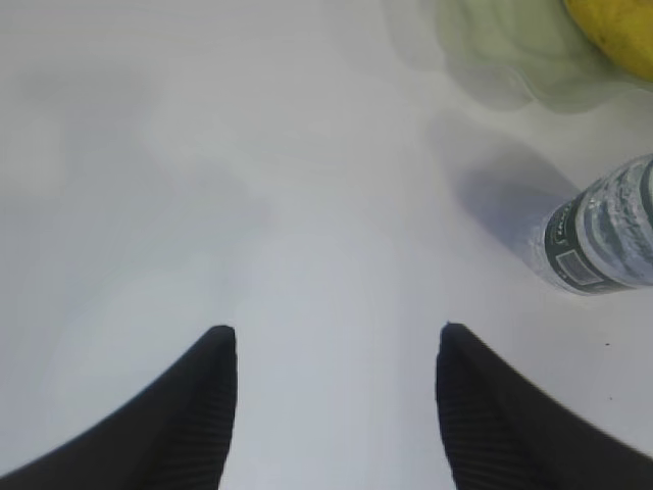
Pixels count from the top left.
On which side, left or right, of the fingers is the bottle @ <593, 247>? Right
distance from camera to the bottle @ <593, 247>? 0.243 m
